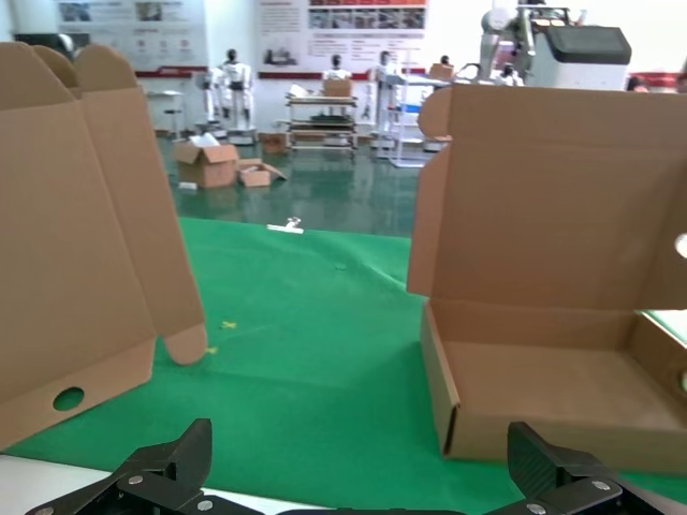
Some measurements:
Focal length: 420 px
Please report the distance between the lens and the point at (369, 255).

65.0 centimeters

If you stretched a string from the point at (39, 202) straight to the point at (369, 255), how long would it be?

43.5 centimeters

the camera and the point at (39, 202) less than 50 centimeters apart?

yes

